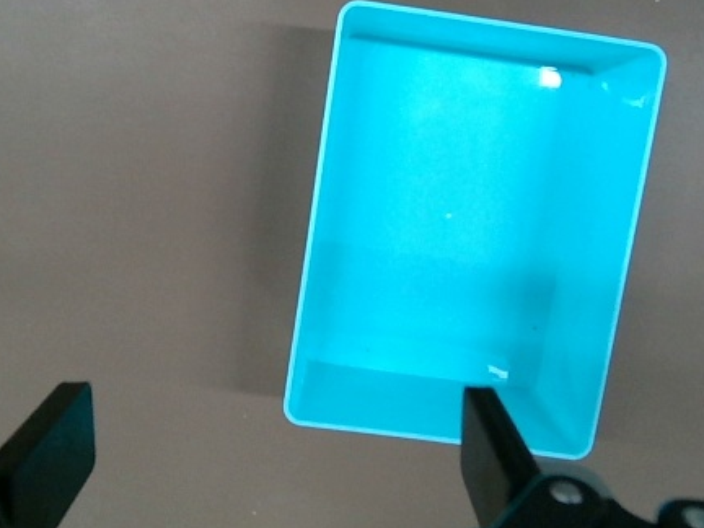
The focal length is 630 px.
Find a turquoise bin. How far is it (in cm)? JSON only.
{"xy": [486, 144], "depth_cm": 56.0}
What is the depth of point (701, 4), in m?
0.55
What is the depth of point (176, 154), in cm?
56.0
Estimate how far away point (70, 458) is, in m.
0.14
